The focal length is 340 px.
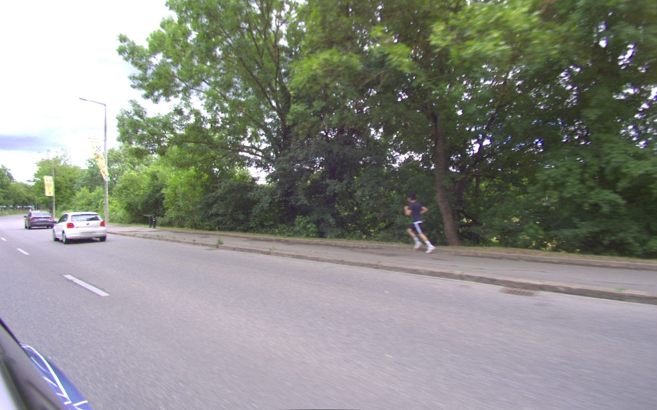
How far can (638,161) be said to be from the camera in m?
7.35

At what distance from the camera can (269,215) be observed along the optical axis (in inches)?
668

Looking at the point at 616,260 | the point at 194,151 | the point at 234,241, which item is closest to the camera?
the point at 616,260

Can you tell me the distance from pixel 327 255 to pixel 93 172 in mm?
75028

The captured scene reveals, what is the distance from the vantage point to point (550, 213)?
10340mm

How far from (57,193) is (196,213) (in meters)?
70.7

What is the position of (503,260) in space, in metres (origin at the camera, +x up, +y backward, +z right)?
(-1.28, -7.88, 4.16)

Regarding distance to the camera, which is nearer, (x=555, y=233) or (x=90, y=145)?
(x=555, y=233)

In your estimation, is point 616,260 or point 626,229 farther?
point 626,229

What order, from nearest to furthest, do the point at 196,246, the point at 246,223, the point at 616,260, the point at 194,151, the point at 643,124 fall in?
the point at 616,260
the point at 643,124
the point at 196,246
the point at 246,223
the point at 194,151

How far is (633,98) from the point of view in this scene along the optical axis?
27.5ft

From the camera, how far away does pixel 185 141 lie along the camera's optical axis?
17640 millimetres

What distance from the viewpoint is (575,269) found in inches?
265

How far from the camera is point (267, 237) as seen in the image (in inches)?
584

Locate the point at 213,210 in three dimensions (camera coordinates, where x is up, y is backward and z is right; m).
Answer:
(-0.31, -17.43, -5.62)

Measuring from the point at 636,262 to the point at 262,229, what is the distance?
564 inches

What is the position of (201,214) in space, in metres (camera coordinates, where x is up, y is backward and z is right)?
(-0.64, -22.37, -7.98)

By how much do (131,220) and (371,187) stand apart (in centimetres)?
2506

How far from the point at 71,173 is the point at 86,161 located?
1077cm

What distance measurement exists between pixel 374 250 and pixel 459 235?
3.38 metres

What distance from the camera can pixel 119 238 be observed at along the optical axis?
693 inches

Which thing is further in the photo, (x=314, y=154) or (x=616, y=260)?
(x=314, y=154)

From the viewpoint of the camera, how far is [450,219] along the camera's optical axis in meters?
11.3
